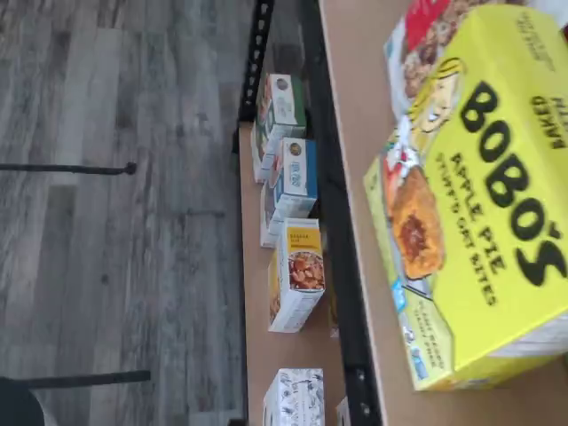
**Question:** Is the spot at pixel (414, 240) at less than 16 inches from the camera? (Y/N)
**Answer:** Y.

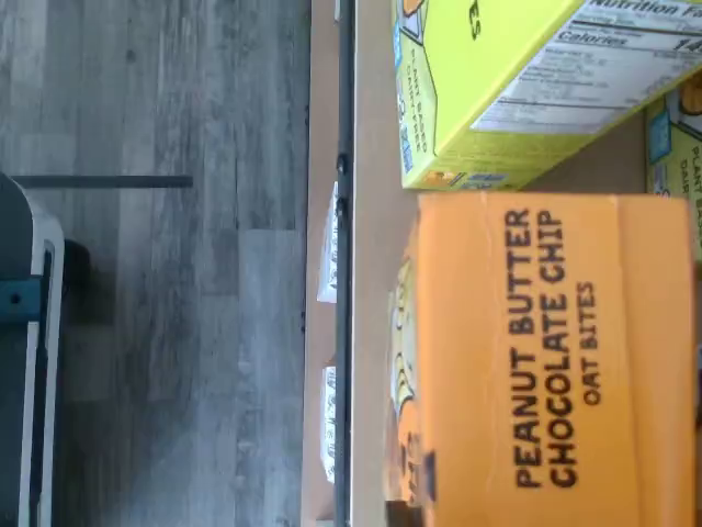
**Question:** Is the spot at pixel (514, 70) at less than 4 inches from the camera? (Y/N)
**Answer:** N.

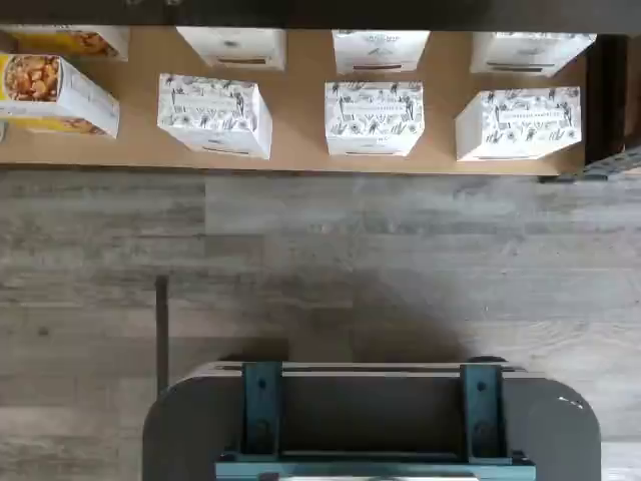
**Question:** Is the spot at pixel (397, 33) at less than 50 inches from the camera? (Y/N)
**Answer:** Y.

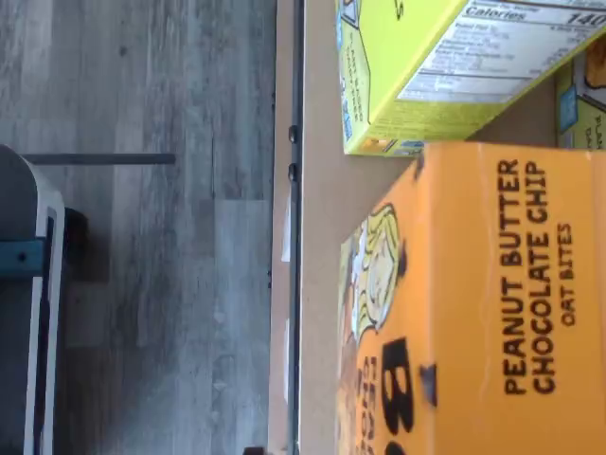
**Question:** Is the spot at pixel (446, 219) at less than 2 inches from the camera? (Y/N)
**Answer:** N.

